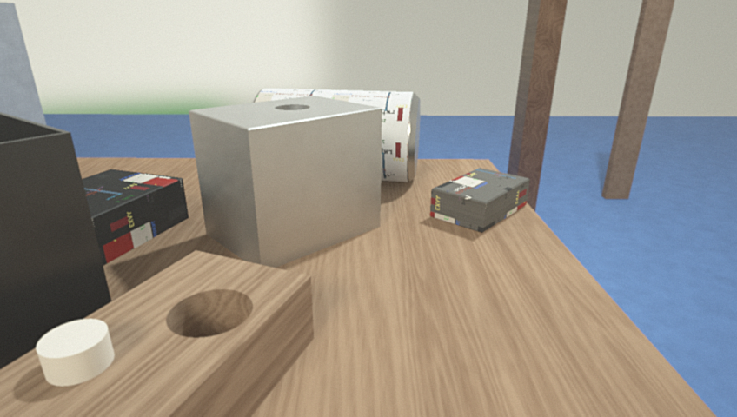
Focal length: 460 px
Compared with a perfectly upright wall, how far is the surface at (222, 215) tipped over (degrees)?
0 degrees

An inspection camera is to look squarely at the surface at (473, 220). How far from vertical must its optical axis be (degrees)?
90 degrees

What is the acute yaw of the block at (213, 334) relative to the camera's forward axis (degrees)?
22 degrees

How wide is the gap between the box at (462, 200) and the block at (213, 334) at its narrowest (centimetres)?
12.9 centimetres

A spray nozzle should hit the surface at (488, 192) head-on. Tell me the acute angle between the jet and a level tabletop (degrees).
90 degrees

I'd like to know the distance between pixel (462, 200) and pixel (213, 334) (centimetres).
15.9 centimetres

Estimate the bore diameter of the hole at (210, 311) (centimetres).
2.6 centimetres

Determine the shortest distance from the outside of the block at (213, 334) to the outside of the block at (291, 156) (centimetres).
3.4 centimetres

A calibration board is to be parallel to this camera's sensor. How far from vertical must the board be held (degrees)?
22 degrees

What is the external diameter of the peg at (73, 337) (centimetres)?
1.6 centimetres

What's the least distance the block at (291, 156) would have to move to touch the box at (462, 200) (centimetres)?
3.5 centimetres

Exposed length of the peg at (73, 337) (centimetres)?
0.9 centimetres

